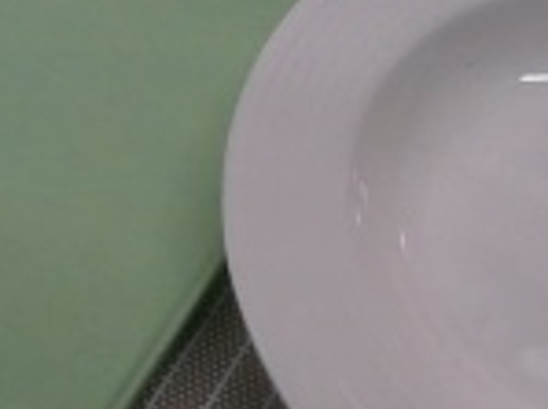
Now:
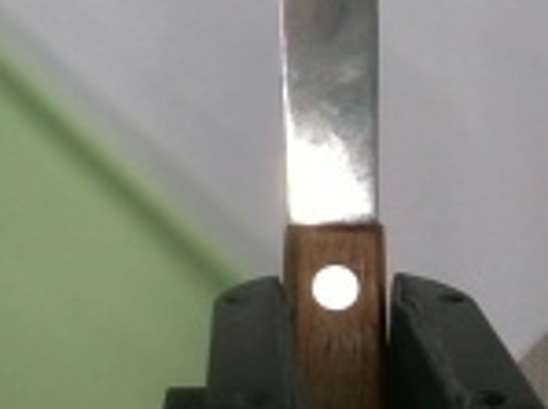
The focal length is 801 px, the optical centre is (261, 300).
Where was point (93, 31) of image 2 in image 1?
out of view
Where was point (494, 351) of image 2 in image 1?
on the gripper
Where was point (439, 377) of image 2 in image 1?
on the gripper
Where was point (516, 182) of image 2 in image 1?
out of view
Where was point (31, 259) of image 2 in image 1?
out of view
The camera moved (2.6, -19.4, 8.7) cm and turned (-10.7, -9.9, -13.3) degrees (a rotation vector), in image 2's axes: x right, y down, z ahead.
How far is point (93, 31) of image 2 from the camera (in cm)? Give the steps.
Match in image 1: out of view, so can't triangulate
Estimated depth ≈ 19.4 cm
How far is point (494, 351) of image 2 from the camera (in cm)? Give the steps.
Match in image 1: it moves with the camera, so can't triangulate
Estimated depth ≈ 8.5 cm
